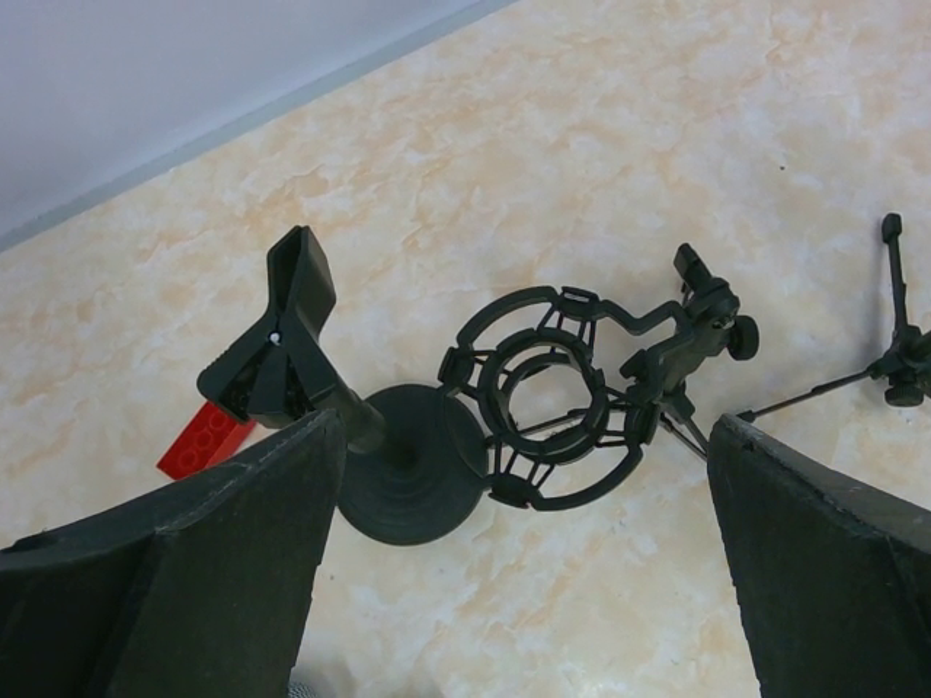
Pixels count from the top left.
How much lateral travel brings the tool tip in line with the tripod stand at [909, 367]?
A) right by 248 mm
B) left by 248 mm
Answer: A
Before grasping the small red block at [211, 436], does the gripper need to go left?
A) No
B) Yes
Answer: B
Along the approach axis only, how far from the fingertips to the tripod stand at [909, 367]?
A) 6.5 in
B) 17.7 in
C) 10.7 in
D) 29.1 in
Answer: A
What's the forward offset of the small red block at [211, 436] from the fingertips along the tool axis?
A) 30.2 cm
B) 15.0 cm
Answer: B
